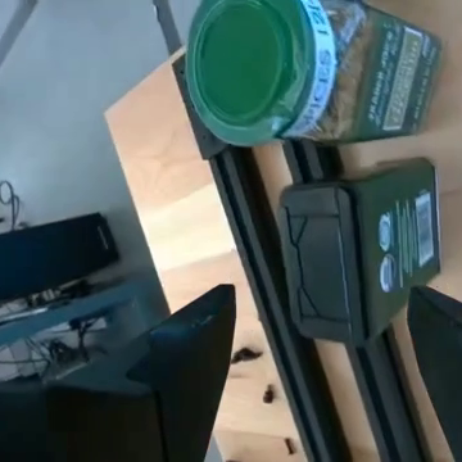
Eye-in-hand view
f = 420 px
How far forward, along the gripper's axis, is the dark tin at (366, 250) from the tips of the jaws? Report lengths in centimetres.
The remaining forward travel before the fingers are even with the dark tin at (366, 250) is 3.4 cm.

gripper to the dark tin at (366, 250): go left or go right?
In the photo, the dark tin at (366, 250) is found to the right of the gripper.

